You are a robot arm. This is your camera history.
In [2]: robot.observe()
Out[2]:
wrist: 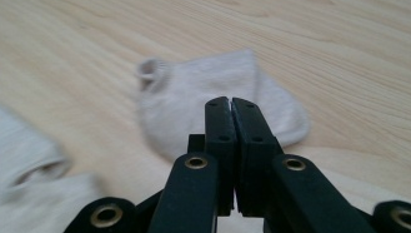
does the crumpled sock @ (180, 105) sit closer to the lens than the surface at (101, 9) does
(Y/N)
Y

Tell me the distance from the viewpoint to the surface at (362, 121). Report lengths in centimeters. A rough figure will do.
19

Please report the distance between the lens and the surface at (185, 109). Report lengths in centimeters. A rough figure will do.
17

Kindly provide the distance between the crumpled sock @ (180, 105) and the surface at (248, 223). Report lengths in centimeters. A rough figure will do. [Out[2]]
8

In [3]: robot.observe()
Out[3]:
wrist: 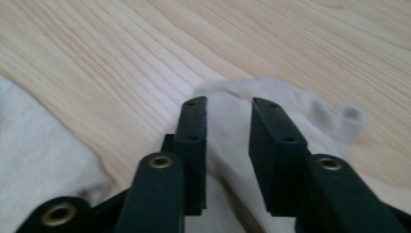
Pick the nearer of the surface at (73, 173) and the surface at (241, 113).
surface at (73, 173)

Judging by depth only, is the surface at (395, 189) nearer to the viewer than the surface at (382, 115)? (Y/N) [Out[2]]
Y

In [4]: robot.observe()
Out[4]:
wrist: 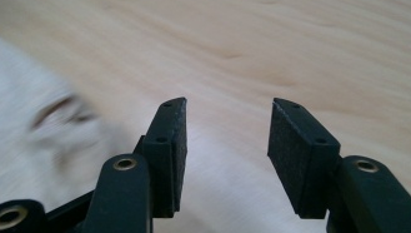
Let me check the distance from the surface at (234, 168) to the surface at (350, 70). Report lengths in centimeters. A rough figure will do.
14

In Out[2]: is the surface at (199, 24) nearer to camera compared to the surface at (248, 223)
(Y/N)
N

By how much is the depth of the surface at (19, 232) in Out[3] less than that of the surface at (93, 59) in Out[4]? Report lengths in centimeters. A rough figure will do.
16

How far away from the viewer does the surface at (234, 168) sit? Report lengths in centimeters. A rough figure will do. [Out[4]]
16

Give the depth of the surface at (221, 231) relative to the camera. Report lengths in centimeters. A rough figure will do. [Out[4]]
14

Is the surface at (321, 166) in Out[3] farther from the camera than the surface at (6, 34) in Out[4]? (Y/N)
N

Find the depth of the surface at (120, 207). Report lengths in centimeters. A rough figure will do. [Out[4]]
6

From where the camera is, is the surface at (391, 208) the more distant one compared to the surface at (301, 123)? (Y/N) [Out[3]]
N

